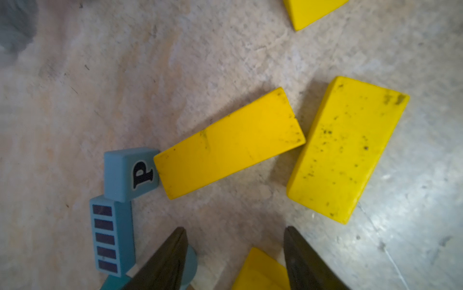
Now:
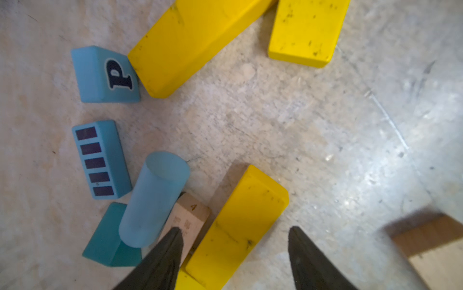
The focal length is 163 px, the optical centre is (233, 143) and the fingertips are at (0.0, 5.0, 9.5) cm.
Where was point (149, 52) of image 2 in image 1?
[174, 163]
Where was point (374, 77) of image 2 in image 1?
[389, 236]
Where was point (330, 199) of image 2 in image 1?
out of view
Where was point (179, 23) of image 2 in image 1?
[206, 148]
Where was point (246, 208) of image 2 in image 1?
out of view
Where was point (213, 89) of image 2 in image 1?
[228, 197]
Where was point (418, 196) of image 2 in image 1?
out of view
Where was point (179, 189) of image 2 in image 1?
out of view
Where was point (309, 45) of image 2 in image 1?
[326, 205]
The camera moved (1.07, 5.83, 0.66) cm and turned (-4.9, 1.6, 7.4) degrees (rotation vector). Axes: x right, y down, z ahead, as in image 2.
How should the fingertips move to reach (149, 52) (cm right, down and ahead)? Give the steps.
Same point in image 1: (174, 163)
Lens distortion: small
Without the rotation = (174, 163) rotated by (4.9, -1.6, -7.4) degrees = (172, 157)
Shift in y = 157 − 52 = 105 px
Pixels from centre = 157 − 143 = 14 px
Depth = (focal length × move down − pixels from centre × move ahead) / shift = (163 × 5.83 − 14 × 0.66) / 105 = (950.29 − 9.24) / 105 = 941.05 / 105 = 9.0 cm
Right of the camera ≈ -4.6 cm
Down from the camera ≈ -4.7 cm
Offset = (right, down, depth) − fingertips = (-4.6, -4.7, 9.0) − (0.0, 5.0, 9.5) = (-4.6, -9.7, -0.5) cm
Between the fingers? no
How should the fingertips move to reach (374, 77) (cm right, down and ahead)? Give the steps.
Same point in image 1: (389, 236)
Lens distortion: small, but non-square pixels can throw off triangulation
Depth by eye ≈ 8.4 cm
Right of the camera ≈ 7.2 cm
Down from the camera ≈ -3.2 cm
Offset = (right, down, depth) − fingertips = (7.2, -3.2, 8.4) − (0.0, 5.0, 9.5) = (7.2, -8.2, -1.1) cm
Between the fingers? no
